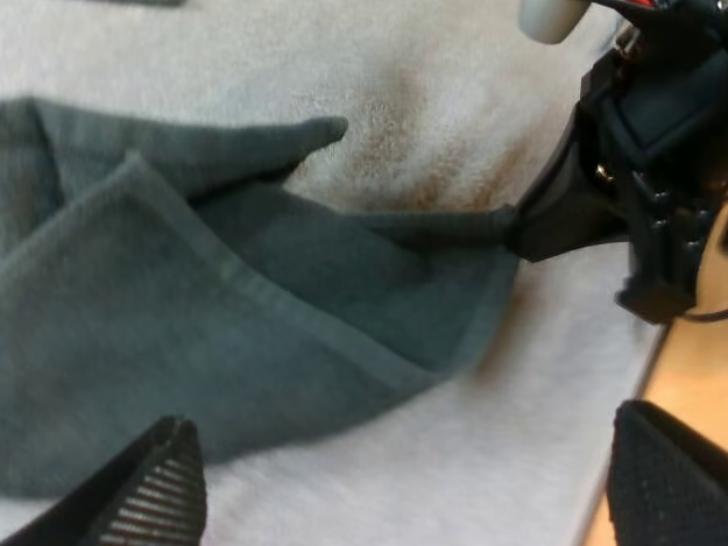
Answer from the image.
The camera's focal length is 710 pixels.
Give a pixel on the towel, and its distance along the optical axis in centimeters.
(x=224, y=331), 33 cm
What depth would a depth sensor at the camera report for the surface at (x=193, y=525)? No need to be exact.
10 cm
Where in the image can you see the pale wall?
not in this picture
